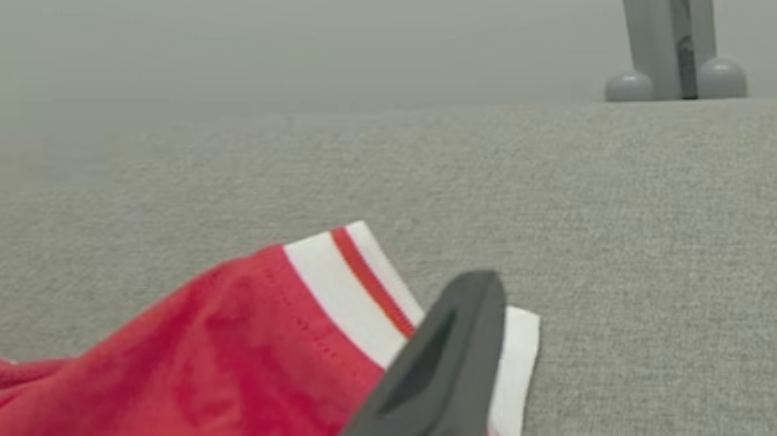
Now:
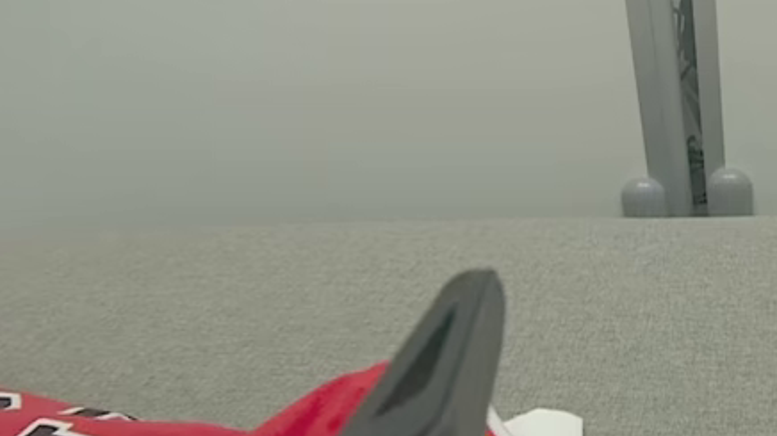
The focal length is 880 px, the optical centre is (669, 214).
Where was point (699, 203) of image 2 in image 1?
[689, 96]
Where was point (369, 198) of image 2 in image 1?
[334, 99]
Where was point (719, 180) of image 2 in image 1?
[709, 72]
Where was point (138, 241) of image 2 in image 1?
[60, 137]
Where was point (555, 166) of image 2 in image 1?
[531, 60]
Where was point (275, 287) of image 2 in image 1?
[202, 181]
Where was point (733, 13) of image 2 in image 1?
out of view
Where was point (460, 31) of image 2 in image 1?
out of view
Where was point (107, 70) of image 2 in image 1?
out of view
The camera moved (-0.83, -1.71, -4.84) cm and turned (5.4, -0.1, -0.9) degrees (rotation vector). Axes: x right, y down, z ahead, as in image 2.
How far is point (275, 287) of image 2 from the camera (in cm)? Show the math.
Match in image 1: (202, 181)
Lens distortion: small
With the camera's turn undone = (202, 181) rotated by (-5.4, 0.1, 0.9) degrees = (204, 257)
Shift in x = 204 - 275 = -71 px
Pixels from centre = 204 - 669 = -465 px
Depth = (focal length * move right - pixels from centre * move ahead) / shift = (880 * (-0.83) - (-465) * (-4.84)) / (-71) = (-730.4 - 2250.6) / (-71) = -2981 / (-71) = 42.0 cm
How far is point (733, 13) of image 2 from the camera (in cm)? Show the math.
Match in image 1: out of view, so can't triangulate
Estimated depth ≈ 67.6 cm
